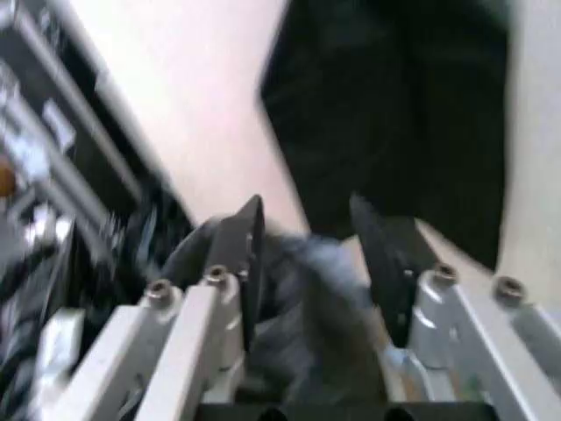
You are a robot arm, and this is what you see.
**is point x=48, y=150 more distant from the lens than point x=341, y=67
(yes/no)**
Yes.

**How far into the scene is point x=22, y=145, counting from the camera (centimeters)? Round it.**
92 cm.

**Estimate the true distance between point x=48, y=150 and point x=358, y=110. Use centimeters. Round it.**
107 cm.

**What is the distance between point x=341, y=67 and point x=496, y=67, measured point to point (centimeters)? Round it.**
16 cm.

**I want to know how far point x=496, y=67 is from the camera. Use centimeters. Round it.**
25 cm.

